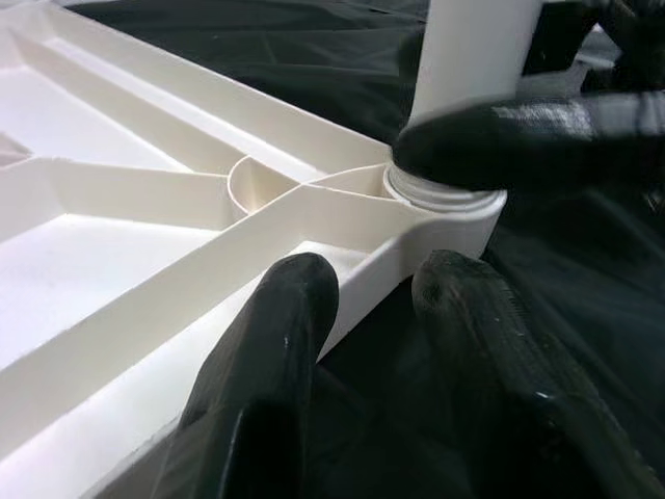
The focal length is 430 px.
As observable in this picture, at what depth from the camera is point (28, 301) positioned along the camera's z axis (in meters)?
0.159

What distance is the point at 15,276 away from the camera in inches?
6.64

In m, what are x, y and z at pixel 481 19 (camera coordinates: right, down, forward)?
(0.041, -0.066, 0.119)

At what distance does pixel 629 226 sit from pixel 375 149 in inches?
4.96

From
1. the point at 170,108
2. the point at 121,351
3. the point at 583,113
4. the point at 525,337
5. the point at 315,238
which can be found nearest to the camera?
the point at 525,337

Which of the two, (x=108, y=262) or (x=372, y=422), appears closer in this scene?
(x=372, y=422)

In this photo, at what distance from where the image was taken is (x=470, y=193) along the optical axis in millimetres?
143

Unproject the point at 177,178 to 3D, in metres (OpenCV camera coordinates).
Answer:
(-0.068, -0.030, 0.179)

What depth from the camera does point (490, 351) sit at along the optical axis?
0.200 ft

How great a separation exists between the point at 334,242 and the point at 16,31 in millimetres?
305

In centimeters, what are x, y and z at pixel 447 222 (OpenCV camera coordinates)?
(3.9, -0.9, 14.7)

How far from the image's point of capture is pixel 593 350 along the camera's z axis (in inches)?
5.84

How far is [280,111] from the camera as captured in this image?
0.219 meters

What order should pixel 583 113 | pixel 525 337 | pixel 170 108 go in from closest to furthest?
pixel 525 337
pixel 583 113
pixel 170 108

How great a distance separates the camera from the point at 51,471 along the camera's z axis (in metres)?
0.113

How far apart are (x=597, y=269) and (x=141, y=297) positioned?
18.0 centimetres

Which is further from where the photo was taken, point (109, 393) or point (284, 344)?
point (109, 393)

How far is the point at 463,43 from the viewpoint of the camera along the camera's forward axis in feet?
0.405

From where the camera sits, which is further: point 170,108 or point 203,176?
point 170,108

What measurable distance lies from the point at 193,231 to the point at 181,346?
6.3 cm

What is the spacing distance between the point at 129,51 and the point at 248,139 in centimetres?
12.2

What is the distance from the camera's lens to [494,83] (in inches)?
5.06

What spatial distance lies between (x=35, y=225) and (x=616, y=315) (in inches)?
9.84
